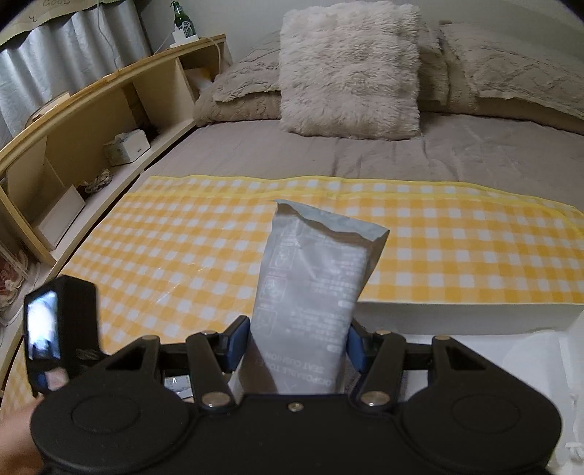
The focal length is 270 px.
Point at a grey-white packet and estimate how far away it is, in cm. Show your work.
Position in the image: (319, 259)
Edges: (255, 297), (350, 321)
Span in the image = sqrt((350 - 255)^2 + (321 - 297)^2) = 98 px
Actual span ≈ 4.4 cm
Depth = focal length * actual span / span in the image = 270 * 4.4 / 98 = 12.1 cm
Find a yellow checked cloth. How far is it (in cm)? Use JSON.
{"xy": [173, 261], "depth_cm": 40.3}
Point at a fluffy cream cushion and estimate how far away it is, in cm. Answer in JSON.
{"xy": [349, 60], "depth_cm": 47.8}
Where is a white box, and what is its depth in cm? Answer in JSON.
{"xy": [122, 151], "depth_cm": 66.3}
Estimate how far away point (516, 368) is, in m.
0.188
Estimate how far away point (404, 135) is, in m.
0.521
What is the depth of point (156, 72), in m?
0.710
